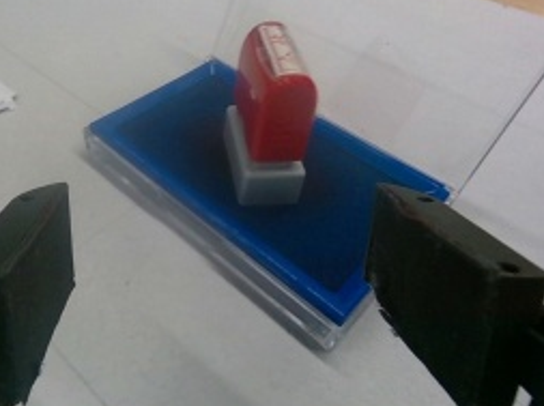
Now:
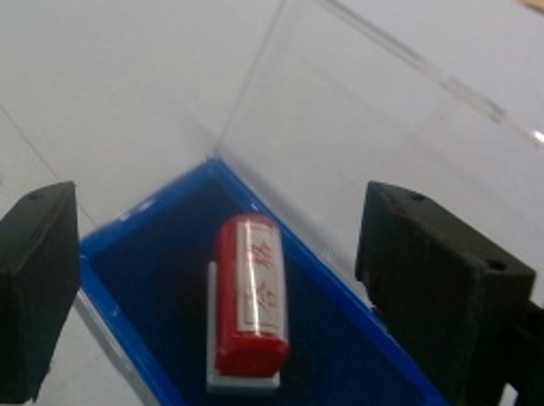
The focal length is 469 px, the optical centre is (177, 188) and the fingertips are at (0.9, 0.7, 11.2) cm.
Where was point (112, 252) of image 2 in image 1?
[134, 122]
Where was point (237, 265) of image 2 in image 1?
[265, 46]
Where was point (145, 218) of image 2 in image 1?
[158, 100]
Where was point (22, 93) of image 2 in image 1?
[27, 40]
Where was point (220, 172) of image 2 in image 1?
[219, 68]
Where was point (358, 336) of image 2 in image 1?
[358, 162]
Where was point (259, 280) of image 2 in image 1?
[284, 51]
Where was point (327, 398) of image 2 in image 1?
[343, 200]
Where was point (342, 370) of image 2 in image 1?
[351, 183]
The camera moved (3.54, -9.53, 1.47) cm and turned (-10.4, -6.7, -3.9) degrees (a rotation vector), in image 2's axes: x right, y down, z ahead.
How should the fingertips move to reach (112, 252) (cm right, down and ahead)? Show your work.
In image 1: (134, 122)
Lens distortion: small
With the camera's turn undone = (134, 122) rotated by (10.4, 6.7, 3.9) degrees = (196, 31)
Disparity in y = 31 - 252 = -221 px
Pixels from centre = 31 - 188 = -157 px
Depth = (focal length * move down - pixels from centre * move ahead) / disparity = (469 * (-9.53) - (-157) * 1.47) / (-221) = (-4469.57 - (-230.79)) / (-221) = -4238.78 / (-221) = 19.2 cm
Right of the camera = (x - centre x) * depth / focal length = (112 - 177) * 19.2 / 469 = -2.7 cm
Down from the camera = (y - centre y) * depth / focal length = (252 - 188) * 19.2 / 469 = 2.6 cm
From the fingertips = (right, down, depth) - fingertips = (-2.7, 2.6, 19.2) - (0.9, 0.7, 11.2) = (-3.6, 1.9, 8.0) cm
Between the fingers? no
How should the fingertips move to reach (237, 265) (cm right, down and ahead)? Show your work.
In image 1: (265, 46)
Lens distortion: small
With the camera's turn undone = (265, 46) rotated by (10.4, 6.7, 3.9) degrees = (346, -51)
Disparity in y = -51 - 265 = -316 px
Pixels from centre = -51 - 188 = -239 px
Depth = (focal length * move down - pixels from centre * move ahead) / disparity = (469 * (-9.53) - (-239) * 1.47) / (-316) = (-4469.57 - (-351.33)) / (-316) = -4118.24 / (-316) = 13.0 cm
Right of the camera = (x - centre x) * depth / focal length = (237 - 177) * 13.0 / 469 = 1.7 cm
Down from the camera = (y - centre y) * depth / focal length = (265 - 188) * 13.0 / 469 = 2.1 cm
From the fingertips = (right, down, depth) - fingertips = (1.7, 2.1, 13.0) - (0.9, 0.7, 11.2) = (0.8, 1.4, 1.8) cm
Between the fingers? no
